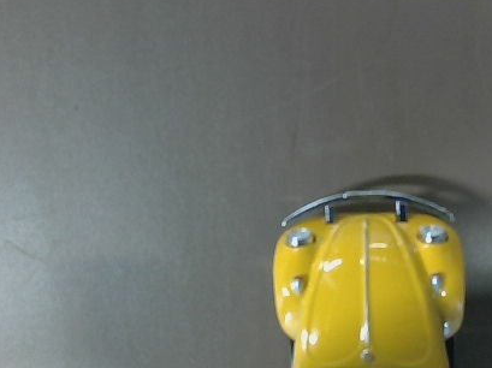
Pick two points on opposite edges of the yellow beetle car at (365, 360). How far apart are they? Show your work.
True size ≈ 3.5 cm
Opposite edges: (292, 361), (447, 359)
Size in pixels = √((447 - 292)² + (361 - 359)²) = 155 px
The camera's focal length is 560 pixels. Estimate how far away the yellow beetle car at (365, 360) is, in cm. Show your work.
Depth = focal length · true size / size in pixels = 560 · 3.5 / 155 = 12.6 cm
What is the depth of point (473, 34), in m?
0.14
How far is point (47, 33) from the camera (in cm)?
15.2
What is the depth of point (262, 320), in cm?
16.5
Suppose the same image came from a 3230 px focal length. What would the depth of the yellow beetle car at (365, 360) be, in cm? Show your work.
Depth = focal length · true size / size in pixels = 3230 · 3.5 / 155 = 72.9 cm
